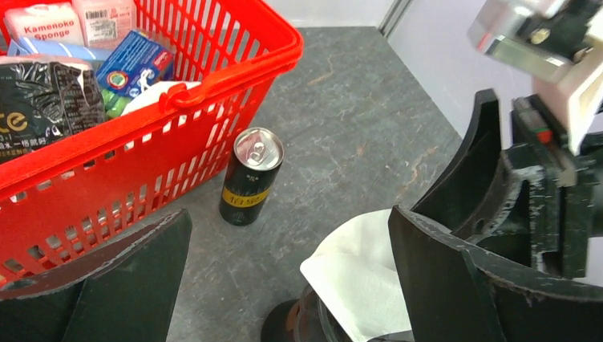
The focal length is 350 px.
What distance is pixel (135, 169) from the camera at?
30.3 centimeters.

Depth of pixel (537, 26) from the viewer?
14.5 centimeters.

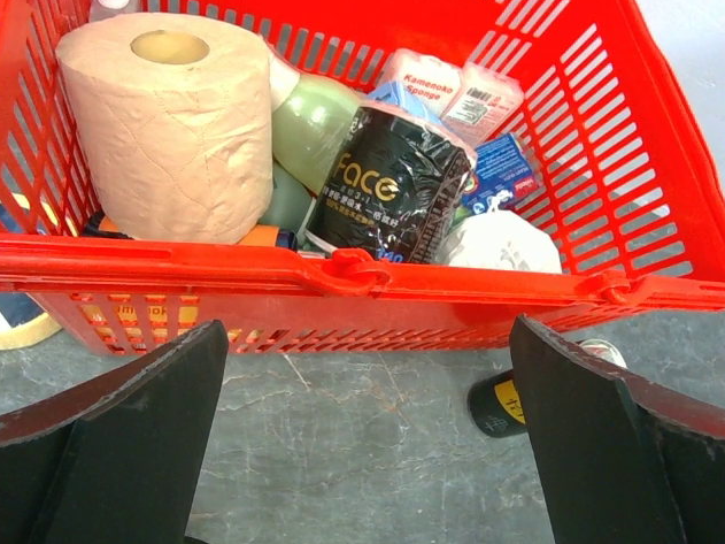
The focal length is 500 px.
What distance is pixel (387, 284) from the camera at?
20.9 centimeters.

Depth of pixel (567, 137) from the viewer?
47.1 centimeters.

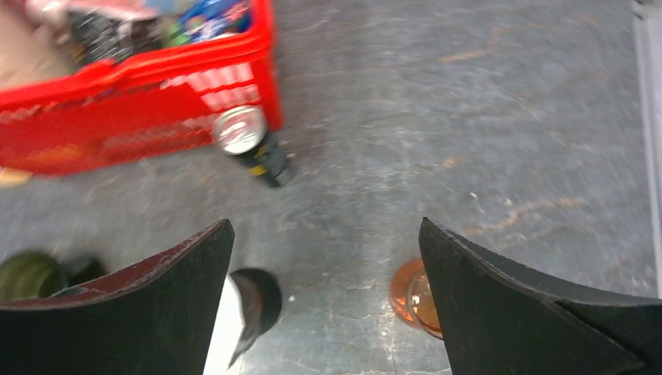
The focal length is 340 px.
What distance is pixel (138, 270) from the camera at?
9.1 centimeters.

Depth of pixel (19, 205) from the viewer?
51.4 centimeters.

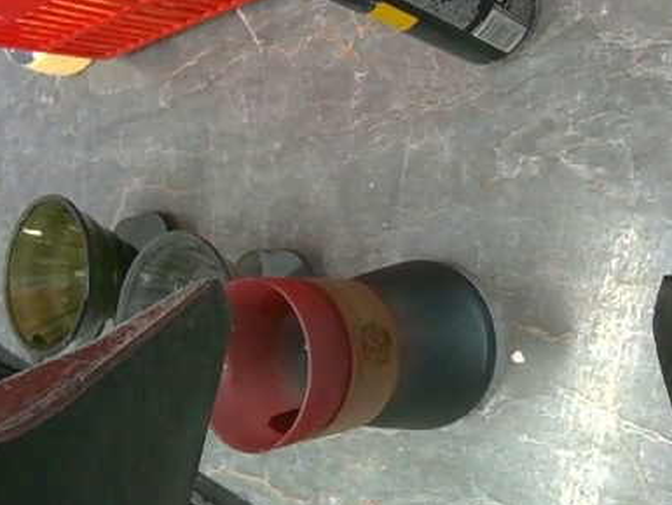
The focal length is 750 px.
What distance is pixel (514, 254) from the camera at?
38.3 centimeters.

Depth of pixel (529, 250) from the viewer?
37.7 centimeters.

